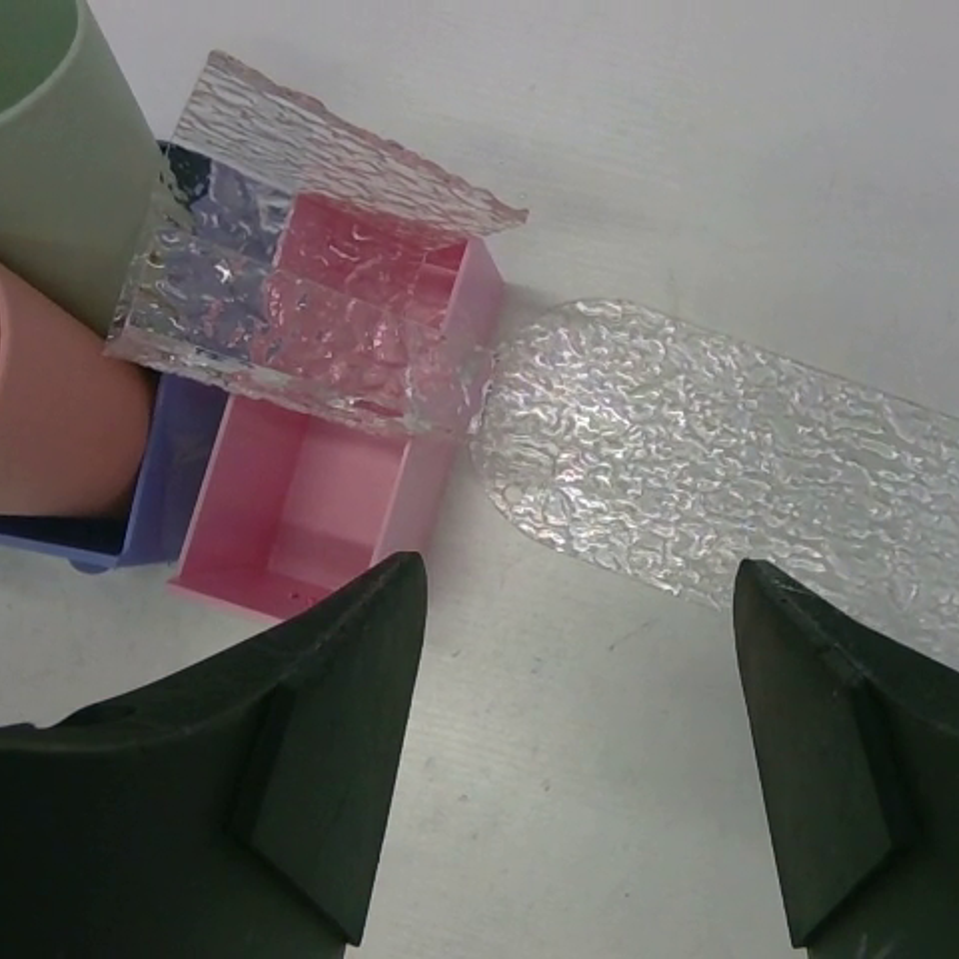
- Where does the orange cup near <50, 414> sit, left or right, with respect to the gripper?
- From the hand's current position, the orange cup near <50, 414> is to the left.
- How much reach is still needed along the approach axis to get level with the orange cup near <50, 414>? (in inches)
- Along where the gripper points, the separation between its tips and the orange cup near <50, 414> is 3.5 inches.
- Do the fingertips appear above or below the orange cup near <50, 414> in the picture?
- In the picture, the fingertips are below the orange cup near <50, 414>.
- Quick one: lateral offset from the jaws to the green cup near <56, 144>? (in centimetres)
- Centering the tool tip on the green cup near <56, 144> calls for a sideways translation of 16.1 centimetres to the left.
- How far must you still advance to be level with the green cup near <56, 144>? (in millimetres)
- Counting only the direction the gripper points, the green cup near <56, 144> is ahead of the jaw tips by 150 millimetres.
